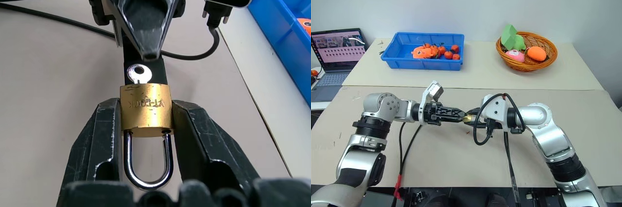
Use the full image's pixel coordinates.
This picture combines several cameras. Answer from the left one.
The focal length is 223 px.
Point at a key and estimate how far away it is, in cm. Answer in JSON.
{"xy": [139, 73], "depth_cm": 12.3}
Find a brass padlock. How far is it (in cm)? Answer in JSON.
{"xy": [145, 110], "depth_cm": 9.7}
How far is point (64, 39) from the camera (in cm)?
25.0
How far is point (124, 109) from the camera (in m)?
0.102
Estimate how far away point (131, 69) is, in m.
0.124
